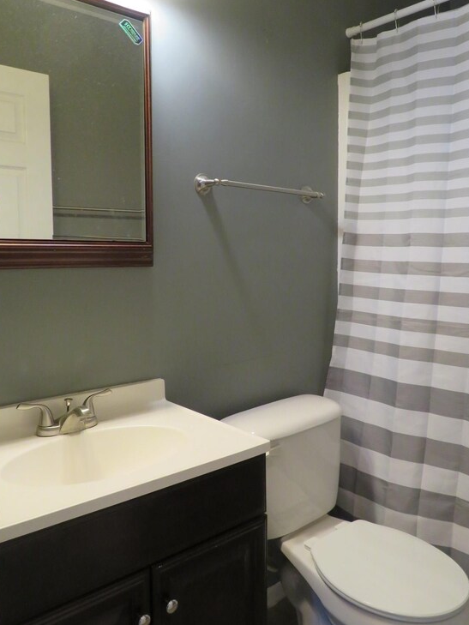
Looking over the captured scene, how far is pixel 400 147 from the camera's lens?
1791mm

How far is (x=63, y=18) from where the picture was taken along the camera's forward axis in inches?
50.5

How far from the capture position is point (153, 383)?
1504mm

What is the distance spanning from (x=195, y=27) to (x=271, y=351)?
1.08 metres

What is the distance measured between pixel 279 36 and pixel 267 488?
4.91ft

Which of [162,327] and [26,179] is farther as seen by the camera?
[162,327]

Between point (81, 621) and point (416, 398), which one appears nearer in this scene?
point (81, 621)

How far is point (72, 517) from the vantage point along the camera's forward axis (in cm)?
94

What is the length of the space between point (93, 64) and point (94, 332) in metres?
0.71

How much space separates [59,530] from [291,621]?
1.23 metres

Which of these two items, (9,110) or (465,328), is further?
(465,328)

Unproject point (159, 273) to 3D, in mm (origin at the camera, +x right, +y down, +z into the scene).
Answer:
(-223, -117, 1515)

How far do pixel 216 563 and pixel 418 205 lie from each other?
1.27m

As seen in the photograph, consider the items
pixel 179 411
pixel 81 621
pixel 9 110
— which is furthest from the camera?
pixel 179 411

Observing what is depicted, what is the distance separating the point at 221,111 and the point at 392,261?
0.79 metres

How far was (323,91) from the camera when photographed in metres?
1.90

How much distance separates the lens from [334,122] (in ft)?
6.40

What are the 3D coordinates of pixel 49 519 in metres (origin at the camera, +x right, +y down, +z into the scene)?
(-0.32, 0.36, 0.92)

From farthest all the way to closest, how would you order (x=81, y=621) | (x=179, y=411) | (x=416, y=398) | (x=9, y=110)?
(x=416, y=398), (x=179, y=411), (x=9, y=110), (x=81, y=621)

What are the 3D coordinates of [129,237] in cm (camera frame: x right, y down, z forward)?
(-29, -21, 143)

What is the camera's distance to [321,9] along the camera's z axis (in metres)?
1.86

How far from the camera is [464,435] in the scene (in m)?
1.64

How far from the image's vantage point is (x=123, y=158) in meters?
1.41
